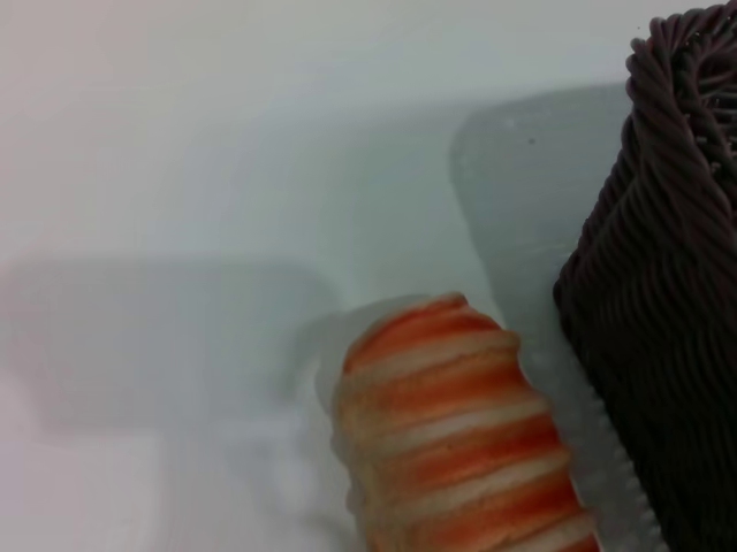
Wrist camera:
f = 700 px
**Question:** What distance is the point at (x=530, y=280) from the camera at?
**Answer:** I'd estimate 266 millimeters.

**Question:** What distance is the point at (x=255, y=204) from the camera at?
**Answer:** I'd estimate 262 millimeters.

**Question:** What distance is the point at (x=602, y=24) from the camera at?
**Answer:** I'd estimate 327 millimeters.

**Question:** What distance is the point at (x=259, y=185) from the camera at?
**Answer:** I'd estimate 265 millimeters.

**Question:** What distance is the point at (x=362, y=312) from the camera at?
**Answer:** I'd estimate 252 millimeters.

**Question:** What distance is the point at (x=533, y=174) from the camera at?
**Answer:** I'd estimate 290 millimeters.

